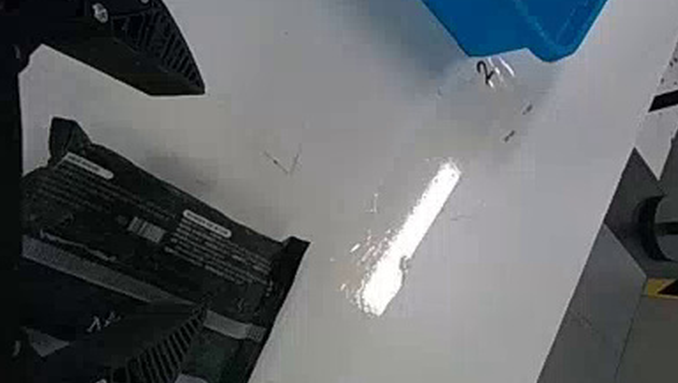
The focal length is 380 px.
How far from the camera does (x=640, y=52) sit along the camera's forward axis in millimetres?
415

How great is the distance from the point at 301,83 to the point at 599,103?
0.31 m

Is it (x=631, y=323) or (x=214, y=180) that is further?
(x=631, y=323)

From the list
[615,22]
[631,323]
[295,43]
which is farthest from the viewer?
[631,323]

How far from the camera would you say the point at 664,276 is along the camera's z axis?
1.79 m

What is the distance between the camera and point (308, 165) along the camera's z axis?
235mm

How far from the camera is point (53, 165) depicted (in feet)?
0.52

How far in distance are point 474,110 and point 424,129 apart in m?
0.05

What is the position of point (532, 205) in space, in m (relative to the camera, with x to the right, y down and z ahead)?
(0.160, 0.012, 0.315)

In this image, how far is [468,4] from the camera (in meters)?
0.26

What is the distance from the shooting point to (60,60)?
0.18 m

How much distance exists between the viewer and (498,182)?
30.1 cm

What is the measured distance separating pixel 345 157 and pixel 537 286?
0.20 meters

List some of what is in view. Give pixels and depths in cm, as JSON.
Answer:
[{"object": "packet", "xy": [152, 223], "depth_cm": 17.3}]

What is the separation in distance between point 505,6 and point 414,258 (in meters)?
0.17

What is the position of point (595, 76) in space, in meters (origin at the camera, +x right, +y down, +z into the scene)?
(0.253, -0.113, 0.374)

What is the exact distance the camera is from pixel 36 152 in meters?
0.18

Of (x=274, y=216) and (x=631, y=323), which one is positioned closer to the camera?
(x=274, y=216)
